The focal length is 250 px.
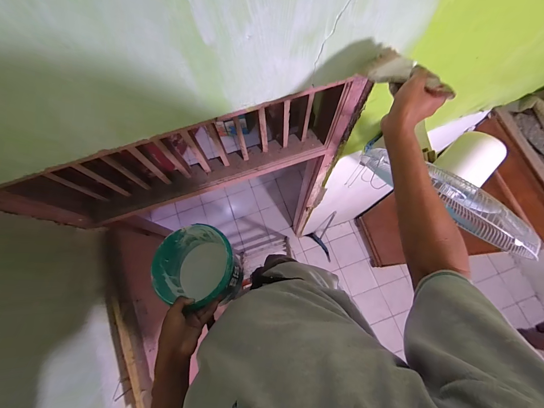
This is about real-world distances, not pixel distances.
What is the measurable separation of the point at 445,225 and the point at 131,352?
888 millimetres

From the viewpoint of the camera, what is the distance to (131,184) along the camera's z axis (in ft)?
2.778

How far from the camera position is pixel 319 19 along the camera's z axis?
0.373 metres

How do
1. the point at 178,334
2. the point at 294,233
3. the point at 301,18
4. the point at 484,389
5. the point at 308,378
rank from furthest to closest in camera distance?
the point at 294,233 > the point at 178,334 > the point at 301,18 > the point at 308,378 > the point at 484,389

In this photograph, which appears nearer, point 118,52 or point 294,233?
point 118,52

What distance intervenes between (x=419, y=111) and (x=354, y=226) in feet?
8.309

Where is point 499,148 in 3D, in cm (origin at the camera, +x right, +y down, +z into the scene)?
(49.5, -12.1, 54.6)

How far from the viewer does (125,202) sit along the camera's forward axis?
878 mm

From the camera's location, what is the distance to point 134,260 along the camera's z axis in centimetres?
83.2

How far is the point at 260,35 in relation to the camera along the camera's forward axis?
0.367 meters

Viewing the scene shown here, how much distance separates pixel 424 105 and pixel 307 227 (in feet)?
8.466

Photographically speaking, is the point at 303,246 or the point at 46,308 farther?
the point at 303,246

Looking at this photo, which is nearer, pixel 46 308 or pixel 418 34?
pixel 418 34

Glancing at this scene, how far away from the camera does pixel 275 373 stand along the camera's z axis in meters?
0.248

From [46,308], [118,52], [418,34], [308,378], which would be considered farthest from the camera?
[46,308]

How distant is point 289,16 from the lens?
1.155ft

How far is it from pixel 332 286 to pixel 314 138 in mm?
531

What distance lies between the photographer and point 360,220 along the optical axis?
2.708 metres

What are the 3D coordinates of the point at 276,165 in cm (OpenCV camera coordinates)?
(1.7, -13.5, 87.0)

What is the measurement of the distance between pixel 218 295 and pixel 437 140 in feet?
3.790

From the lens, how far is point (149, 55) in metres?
0.342

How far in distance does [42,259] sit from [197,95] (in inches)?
26.00

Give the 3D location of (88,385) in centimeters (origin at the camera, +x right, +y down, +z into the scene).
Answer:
(-47.5, 47.0, 65.0)
